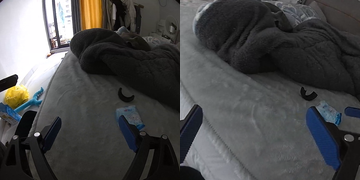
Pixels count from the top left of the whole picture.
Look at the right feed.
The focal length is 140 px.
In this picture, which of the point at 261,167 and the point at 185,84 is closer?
the point at 261,167

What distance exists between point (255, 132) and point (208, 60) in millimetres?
214

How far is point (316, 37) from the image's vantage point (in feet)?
1.632

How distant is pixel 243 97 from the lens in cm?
28.2

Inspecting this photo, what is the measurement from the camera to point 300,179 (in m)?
0.187

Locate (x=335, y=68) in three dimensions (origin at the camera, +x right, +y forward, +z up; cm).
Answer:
(22.1, 44.6, 6.3)

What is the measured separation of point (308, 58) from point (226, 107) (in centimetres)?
27.8

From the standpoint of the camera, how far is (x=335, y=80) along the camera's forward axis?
17.52 inches

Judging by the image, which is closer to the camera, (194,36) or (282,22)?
(194,36)

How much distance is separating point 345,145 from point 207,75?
0.968 feet

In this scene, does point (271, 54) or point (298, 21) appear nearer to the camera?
point (271, 54)

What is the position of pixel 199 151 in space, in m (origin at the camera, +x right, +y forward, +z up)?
(-0.122, 0.224, -0.117)

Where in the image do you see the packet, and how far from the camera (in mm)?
(329, 113), 319 mm

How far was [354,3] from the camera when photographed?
4.918ft

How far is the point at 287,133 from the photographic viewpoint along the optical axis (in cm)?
25.0

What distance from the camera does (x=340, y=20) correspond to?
160.7 cm

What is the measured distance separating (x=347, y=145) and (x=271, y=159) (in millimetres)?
156

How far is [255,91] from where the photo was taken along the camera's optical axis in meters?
0.309
